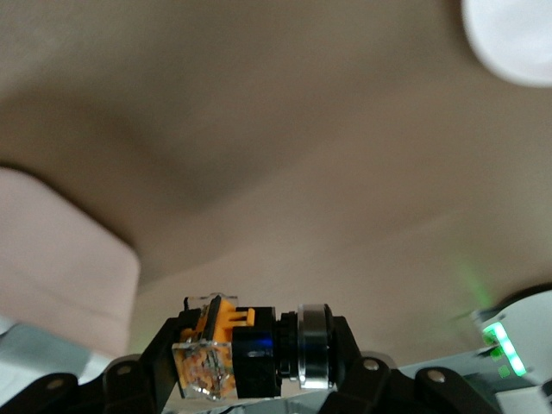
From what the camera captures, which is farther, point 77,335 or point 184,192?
point 184,192

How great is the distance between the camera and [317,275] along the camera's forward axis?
17.76 inches

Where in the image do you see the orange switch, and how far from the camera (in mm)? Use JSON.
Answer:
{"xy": [233, 349], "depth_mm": 129}

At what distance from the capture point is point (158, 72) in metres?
0.24

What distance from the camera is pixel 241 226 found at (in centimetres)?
37.0

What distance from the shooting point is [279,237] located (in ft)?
1.27

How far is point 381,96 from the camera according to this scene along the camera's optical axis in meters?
0.26

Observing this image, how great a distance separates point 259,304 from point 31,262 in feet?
1.03

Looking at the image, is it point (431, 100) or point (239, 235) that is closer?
point (431, 100)

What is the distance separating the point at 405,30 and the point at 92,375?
347 mm

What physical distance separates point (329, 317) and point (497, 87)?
0.24 metres

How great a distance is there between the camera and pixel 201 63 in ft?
0.78

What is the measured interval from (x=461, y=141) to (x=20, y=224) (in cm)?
38.1

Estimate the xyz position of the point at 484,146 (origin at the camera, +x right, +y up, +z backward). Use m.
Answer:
(0.188, 0.057, -0.301)

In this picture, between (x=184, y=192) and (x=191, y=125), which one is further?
(x=184, y=192)

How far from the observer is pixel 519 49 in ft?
0.77

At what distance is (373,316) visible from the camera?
54.9 cm

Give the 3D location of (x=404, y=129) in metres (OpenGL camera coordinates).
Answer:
(0.109, 0.068, -0.286)
